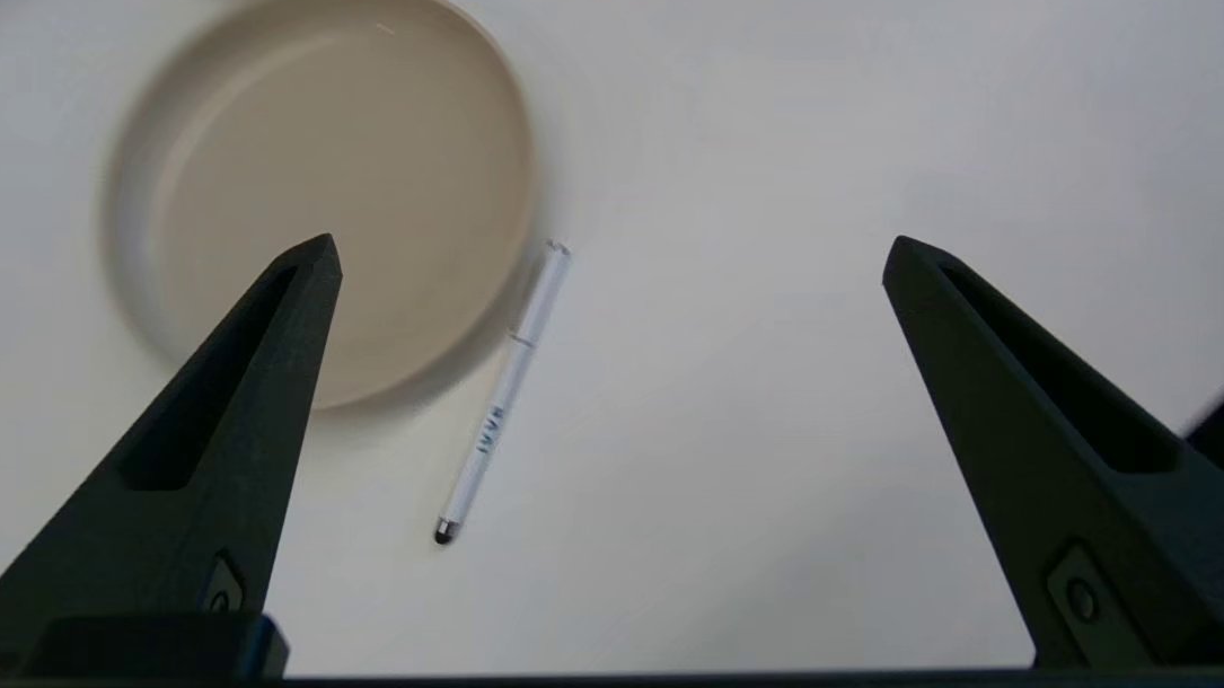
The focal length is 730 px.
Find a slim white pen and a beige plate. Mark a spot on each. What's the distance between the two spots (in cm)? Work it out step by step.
Slim white pen: at (525, 334), depth ≈ 32.6 cm
Beige plate: at (328, 120), depth ≈ 35.7 cm
Difference in the image plane ≈ 14.3 cm
Depth difference = 35.7 − 32.6 = 3.1 cm
Distance = √(difference in the image plane² + depth difference²) = √(14.3² + 3.1²) = 14.6 cm
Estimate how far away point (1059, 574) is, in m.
0.08
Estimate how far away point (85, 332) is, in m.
0.35
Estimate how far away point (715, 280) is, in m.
0.32
